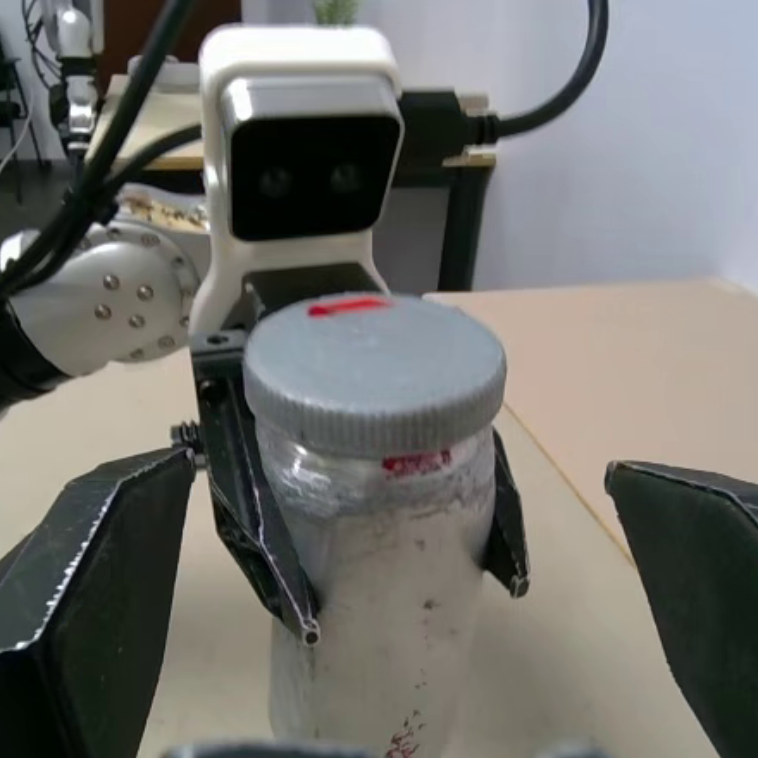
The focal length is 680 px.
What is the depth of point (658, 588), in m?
0.091
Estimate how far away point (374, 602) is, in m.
0.127
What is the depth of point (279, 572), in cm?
12.5
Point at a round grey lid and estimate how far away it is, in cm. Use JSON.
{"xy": [360, 374], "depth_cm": 11.2}
